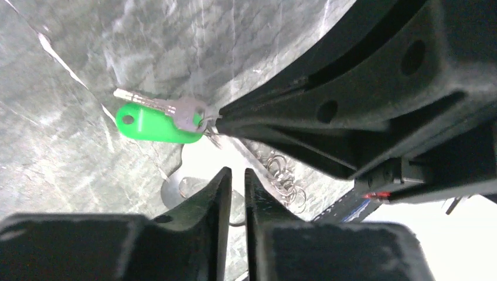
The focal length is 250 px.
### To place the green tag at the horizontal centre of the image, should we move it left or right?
right

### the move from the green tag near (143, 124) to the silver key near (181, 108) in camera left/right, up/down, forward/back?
1.6 cm right, 1.0 cm up and 1.6 cm forward

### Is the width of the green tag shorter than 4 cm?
yes

